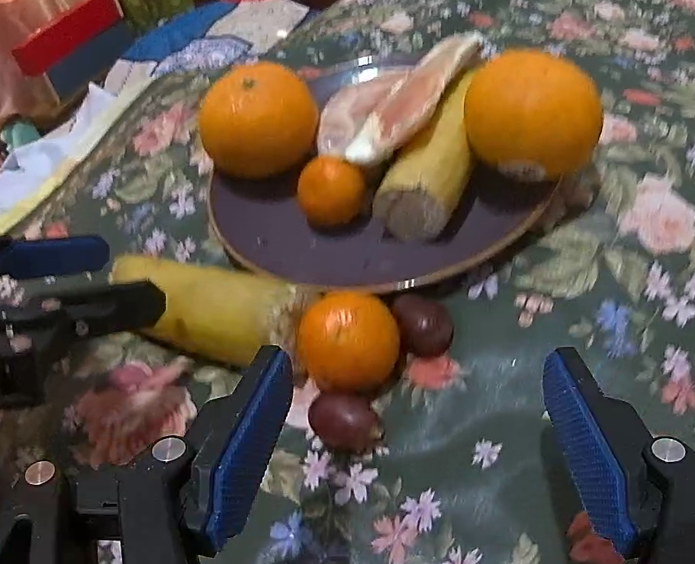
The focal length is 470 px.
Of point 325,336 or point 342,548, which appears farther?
point 325,336

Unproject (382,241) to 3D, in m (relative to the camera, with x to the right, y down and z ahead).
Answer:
(0.016, -0.019, 0.219)

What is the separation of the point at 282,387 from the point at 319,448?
0.060 m

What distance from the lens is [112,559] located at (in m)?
0.145

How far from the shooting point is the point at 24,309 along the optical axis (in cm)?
12.6

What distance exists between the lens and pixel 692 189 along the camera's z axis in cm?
18.8

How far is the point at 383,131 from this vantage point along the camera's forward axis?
20.8cm

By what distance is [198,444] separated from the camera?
0.084 metres

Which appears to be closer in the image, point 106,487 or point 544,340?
point 106,487

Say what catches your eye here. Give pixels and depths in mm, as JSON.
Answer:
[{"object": "small mandarin", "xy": [332, 190], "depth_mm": 213}, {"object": "dark purple plate", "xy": [292, 239], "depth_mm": 230}]

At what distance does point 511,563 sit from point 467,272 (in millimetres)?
119

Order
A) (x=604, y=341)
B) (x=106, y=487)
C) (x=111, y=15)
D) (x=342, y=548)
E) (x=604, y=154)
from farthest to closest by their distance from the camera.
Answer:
(x=111, y=15), (x=604, y=154), (x=604, y=341), (x=342, y=548), (x=106, y=487)

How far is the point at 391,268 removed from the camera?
203mm

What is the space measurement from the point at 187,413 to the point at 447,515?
0.109m

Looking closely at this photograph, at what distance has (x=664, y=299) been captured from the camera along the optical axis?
0.527 feet

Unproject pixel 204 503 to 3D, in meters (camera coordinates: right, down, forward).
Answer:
(-0.025, 0.038, 0.072)

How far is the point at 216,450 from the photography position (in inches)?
3.20

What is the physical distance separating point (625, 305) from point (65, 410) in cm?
25.5
